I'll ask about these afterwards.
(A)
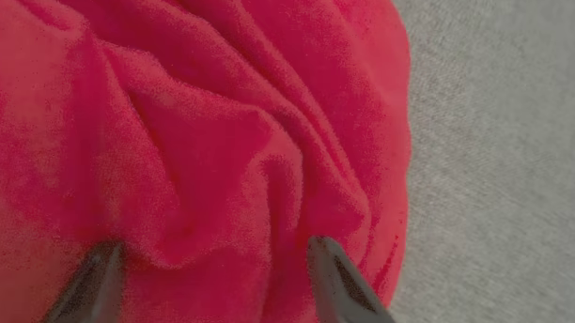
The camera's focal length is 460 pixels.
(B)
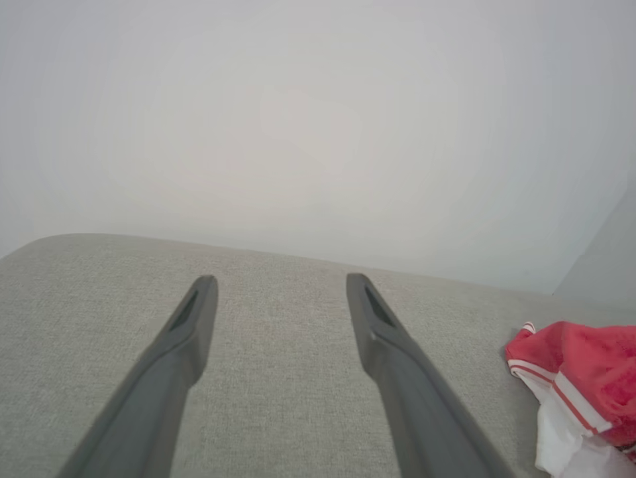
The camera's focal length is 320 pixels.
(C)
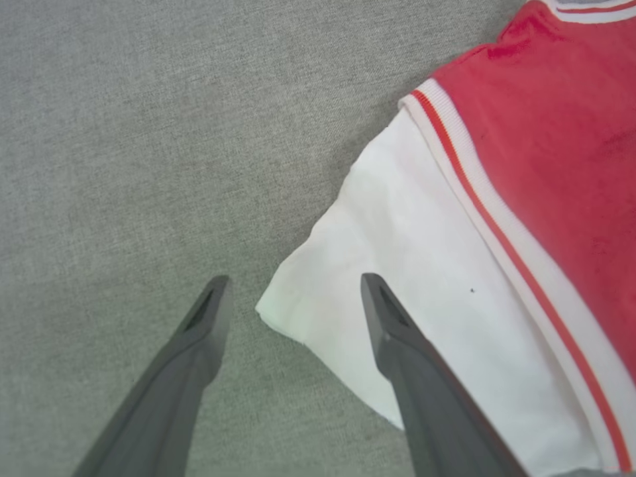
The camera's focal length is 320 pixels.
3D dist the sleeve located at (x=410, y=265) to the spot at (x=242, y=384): 3.5in.
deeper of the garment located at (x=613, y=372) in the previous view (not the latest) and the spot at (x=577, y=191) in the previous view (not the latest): The spot at (x=577, y=191) in the previous view (not the latest).
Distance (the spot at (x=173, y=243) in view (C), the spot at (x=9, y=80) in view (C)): 5.4in.
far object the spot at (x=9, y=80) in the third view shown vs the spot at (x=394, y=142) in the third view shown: The spot at (x=9, y=80) in the third view shown.
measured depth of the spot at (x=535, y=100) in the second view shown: 22.7in.
